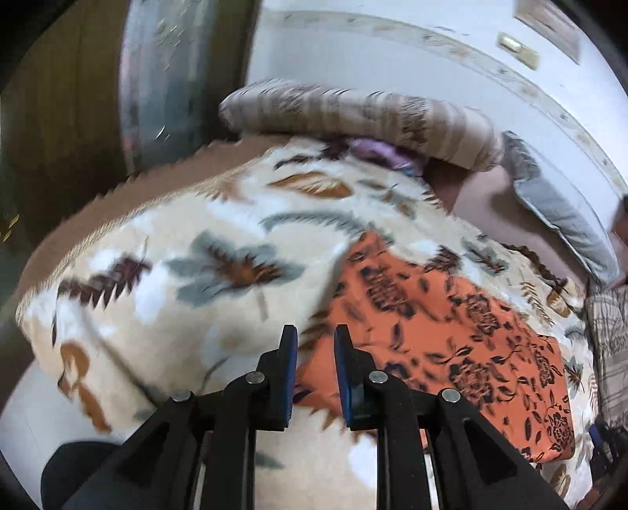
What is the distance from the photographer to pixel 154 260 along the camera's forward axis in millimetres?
247

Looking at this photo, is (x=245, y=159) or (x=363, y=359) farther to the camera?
(x=245, y=159)

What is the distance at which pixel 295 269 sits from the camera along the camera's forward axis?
295 millimetres

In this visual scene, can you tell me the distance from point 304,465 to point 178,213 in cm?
36.2

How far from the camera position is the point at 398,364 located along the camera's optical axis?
0.702 feet

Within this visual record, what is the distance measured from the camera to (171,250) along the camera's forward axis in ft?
0.873

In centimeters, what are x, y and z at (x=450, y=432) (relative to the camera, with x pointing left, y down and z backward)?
(-3.7, 4.4, -4.6)

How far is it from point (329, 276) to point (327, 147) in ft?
1.424

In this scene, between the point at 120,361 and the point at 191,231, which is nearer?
the point at 120,361

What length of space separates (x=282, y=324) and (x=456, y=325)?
0.220m

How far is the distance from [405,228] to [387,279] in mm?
195

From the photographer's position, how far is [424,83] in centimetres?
61.2

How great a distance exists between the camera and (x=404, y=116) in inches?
16.27

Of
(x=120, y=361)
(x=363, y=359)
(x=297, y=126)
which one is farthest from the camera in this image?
(x=297, y=126)

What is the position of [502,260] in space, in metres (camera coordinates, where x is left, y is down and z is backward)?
(-0.481, -0.024, -0.471)

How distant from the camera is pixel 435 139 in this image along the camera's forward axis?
43.4 centimetres

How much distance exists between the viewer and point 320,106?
0.467 metres

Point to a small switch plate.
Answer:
(518,49)
